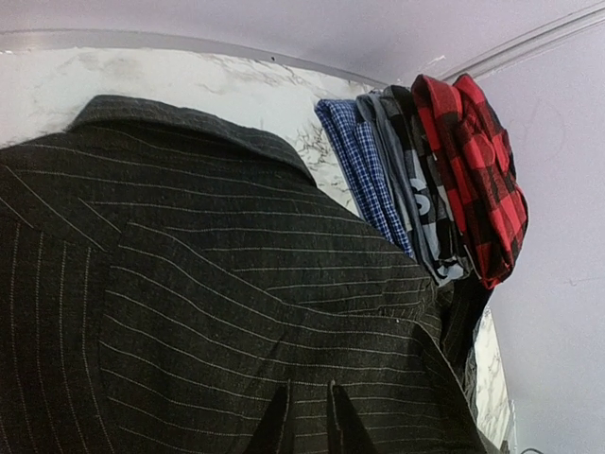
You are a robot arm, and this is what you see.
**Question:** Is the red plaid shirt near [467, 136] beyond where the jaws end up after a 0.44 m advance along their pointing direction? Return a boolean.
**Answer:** false

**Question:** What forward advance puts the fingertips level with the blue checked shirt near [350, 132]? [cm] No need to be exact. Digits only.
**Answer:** 23

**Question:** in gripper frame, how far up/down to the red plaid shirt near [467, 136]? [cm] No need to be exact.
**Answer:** up 6

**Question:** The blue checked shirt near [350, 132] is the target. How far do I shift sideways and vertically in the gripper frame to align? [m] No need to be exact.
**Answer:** right 0.04, up 0.05

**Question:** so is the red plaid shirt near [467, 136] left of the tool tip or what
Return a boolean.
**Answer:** false

